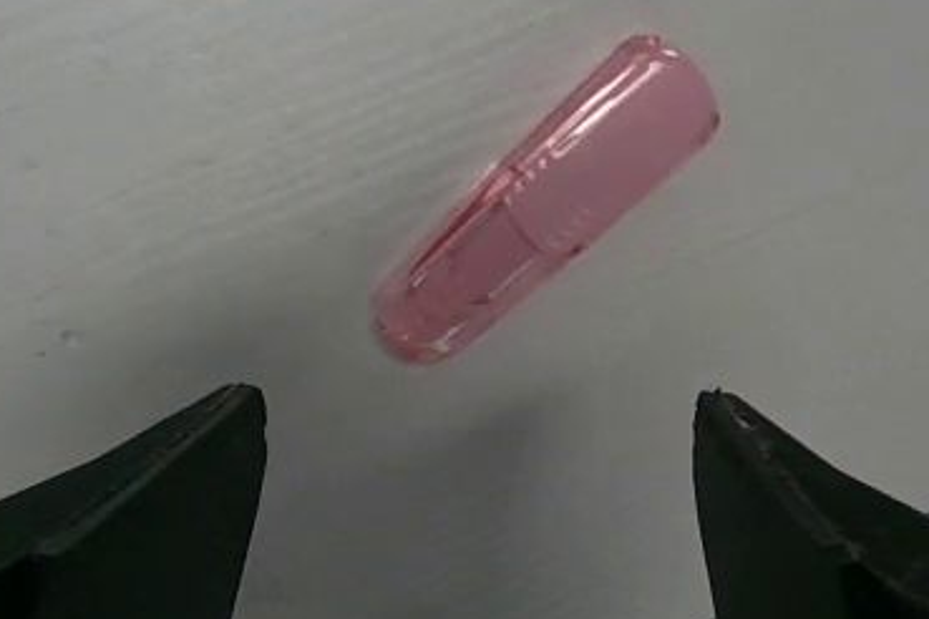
[request] The pink highlighter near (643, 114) within 200 mm of the fingers' ends?
[A] No
[B] Yes
[reply] B
